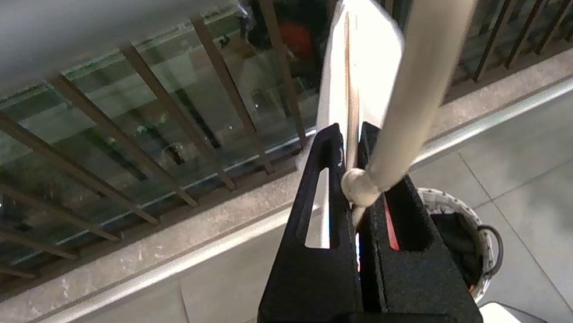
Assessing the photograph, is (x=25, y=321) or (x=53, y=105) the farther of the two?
(x=25, y=321)

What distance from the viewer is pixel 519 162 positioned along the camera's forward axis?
1429 mm

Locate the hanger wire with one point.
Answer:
(352, 112)

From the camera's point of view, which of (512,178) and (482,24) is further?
(512,178)

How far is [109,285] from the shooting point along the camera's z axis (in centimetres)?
127.8

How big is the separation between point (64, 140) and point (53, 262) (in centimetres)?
63.9

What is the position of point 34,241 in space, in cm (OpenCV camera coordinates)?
(-70.7, 22.5, 112.7)

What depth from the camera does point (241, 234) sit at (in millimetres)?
1407

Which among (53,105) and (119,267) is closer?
(53,105)

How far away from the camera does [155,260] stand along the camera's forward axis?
1278mm

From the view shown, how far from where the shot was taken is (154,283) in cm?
144.1

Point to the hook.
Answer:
(426, 53)

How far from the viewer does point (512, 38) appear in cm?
118.6

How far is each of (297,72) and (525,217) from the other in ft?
3.418

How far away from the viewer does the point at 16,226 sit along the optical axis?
1.085 meters

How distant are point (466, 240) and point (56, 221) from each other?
3.806 feet

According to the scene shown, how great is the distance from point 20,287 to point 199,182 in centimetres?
67.6

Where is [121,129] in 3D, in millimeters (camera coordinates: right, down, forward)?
(-375, -75, 895)

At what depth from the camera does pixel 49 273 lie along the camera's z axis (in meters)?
1.293
